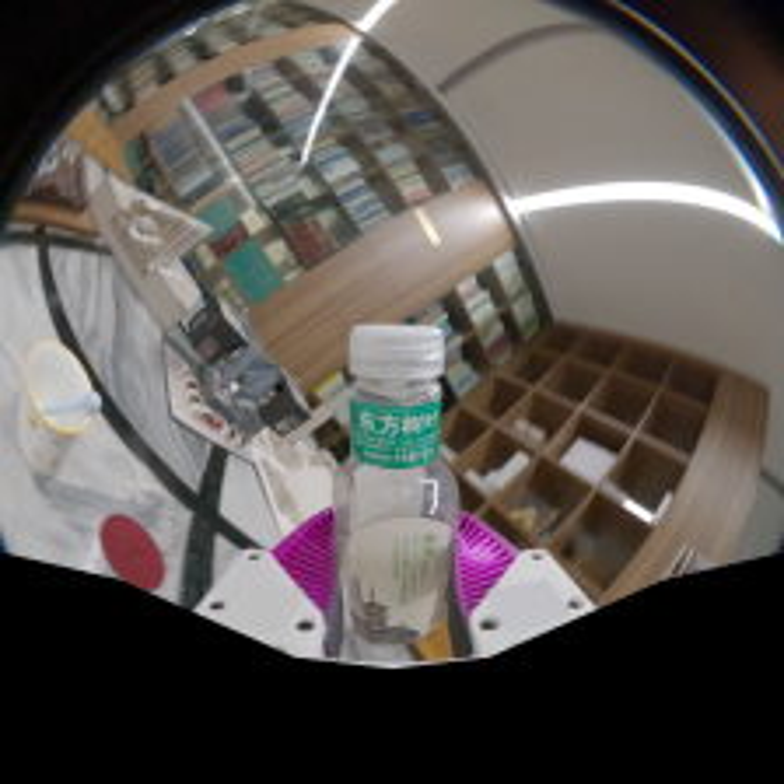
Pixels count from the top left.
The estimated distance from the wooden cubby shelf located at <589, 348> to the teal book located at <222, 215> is 347.6 centimetres.
